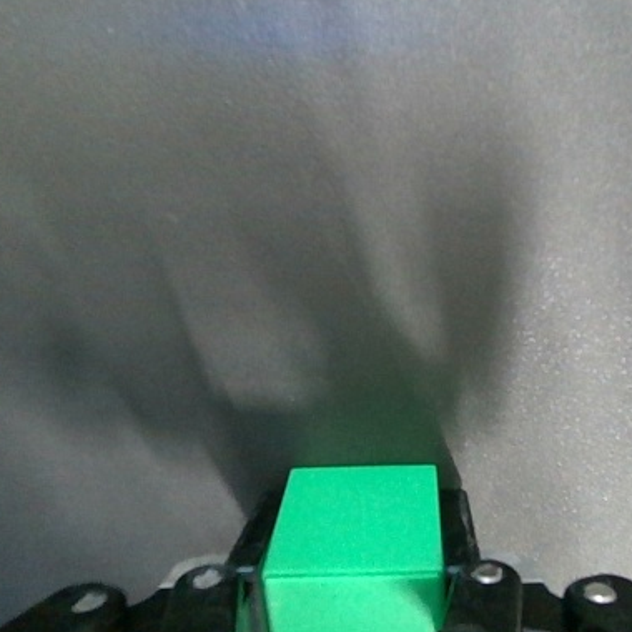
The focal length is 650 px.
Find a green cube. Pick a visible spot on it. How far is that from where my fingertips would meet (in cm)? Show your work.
Where the fingertips would meet: at (365, 555), depth ≈ 16.4 cm
Green cube: at (355, 566), depth ≈ 12.3 cm
Forward = object depth - fingertip depth = 12.3 - 16.4 = -4.1 cm
Right of the fingertips ≈ 0.1 cm
Down from the fingertips ≈ -1.3 cm
Distance = √(forward² + right² + down²) = √((-4.1)² + 0.1² + (-1.3)²) = 4.3 cm
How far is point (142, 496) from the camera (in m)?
0.159
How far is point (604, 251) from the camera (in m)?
0.133
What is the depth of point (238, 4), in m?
0.114
